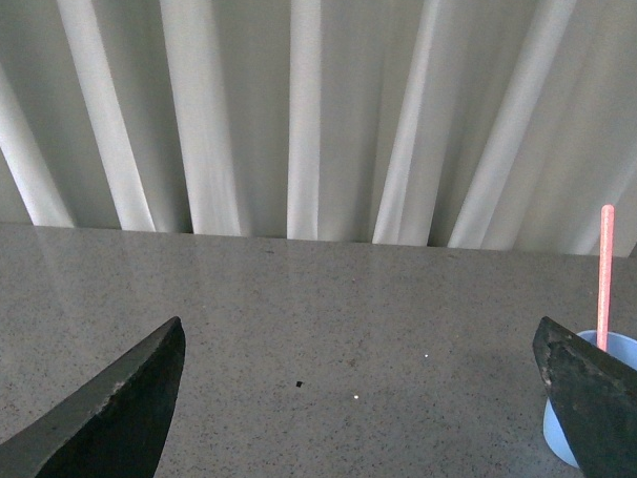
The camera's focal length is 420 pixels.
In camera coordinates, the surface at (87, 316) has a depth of 50.5 cm.
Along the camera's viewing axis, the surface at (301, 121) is 55.6 cm out.
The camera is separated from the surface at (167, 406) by 8.9 cm.
